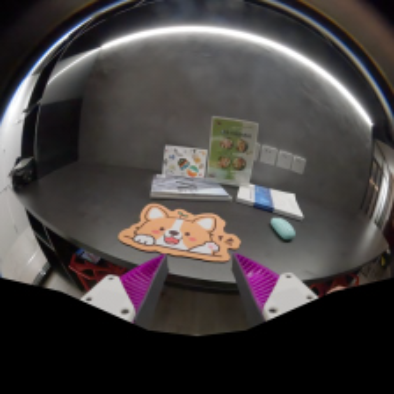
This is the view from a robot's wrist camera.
need width of the upright green-and-white card seen at <231, 152>
Use millimetres. -> 212 mm.
distance camera the pale teal mouse seen at <283, 227>
Use millimetres. -> 403 mm.
how far the upright green-and-white card seen at <231, 152> from the dark grey table seen at <106, 197>
Use millimetres. -> 550 mm.
